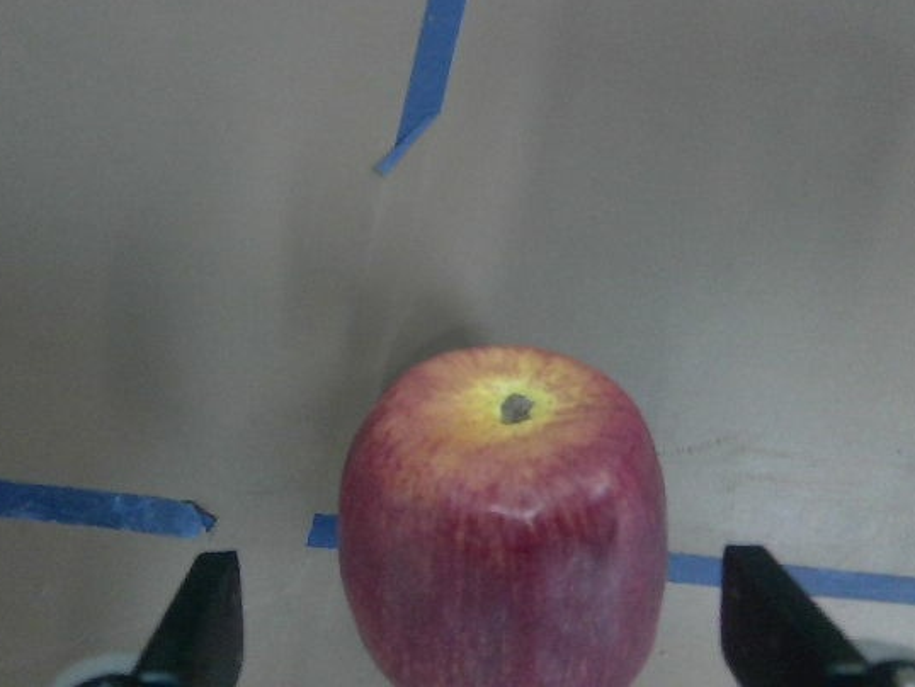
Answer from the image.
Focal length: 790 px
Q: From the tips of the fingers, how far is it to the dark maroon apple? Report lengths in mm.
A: 13 millimetres.
